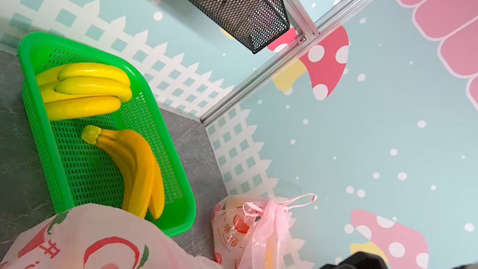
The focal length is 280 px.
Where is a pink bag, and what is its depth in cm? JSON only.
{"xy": [250, 222], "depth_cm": 65.2}
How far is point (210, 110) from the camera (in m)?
1.02
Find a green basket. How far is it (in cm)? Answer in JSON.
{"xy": [84, 179], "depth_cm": 52.1}
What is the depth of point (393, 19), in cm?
71.5
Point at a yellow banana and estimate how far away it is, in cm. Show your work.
Position in the image: (78, 86)
Opposite edges: (57, 83), (131, 92)
Span in pixels = √((131 - 57)² + (92 - 83)²) = 75 px
Actual span ≈ 13.4 cm
Distance = focal length · actual span / span in pixels = 280 · 13.4 / 75 = 50.0 cm
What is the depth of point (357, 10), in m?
0.77
